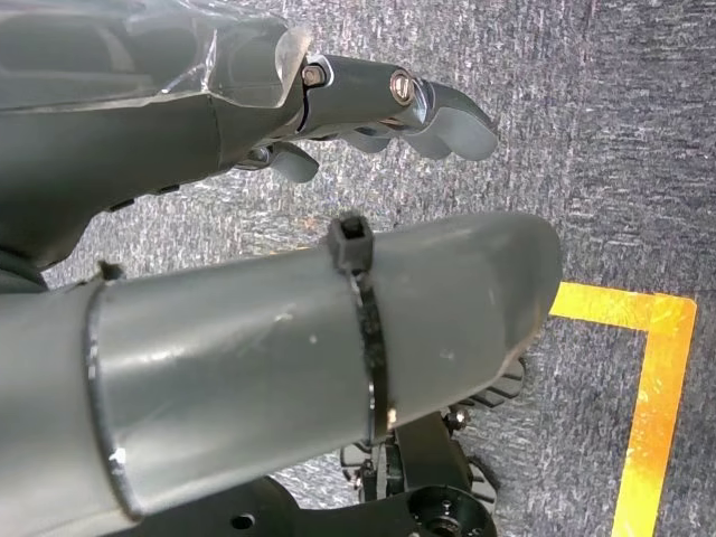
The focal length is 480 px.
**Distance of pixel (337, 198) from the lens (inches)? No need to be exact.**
Depth: 29 inches.

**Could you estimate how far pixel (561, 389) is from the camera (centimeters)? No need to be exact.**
It's about 62 centimeters away.

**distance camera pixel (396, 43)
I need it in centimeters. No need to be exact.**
It's 67 centimeters away.

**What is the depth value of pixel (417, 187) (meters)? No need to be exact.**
I'd say 0.68 meters.

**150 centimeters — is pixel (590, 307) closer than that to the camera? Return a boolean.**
true

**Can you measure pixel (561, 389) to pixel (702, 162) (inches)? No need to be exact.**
I get 13 inches.

